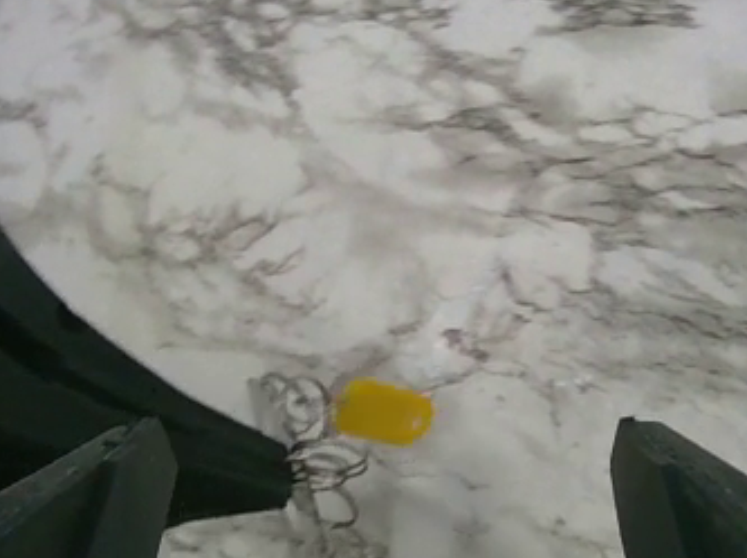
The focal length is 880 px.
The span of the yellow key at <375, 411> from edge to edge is 0.024 m.
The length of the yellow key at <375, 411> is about 0.042 m.
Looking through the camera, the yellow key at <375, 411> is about 0.374 m away.
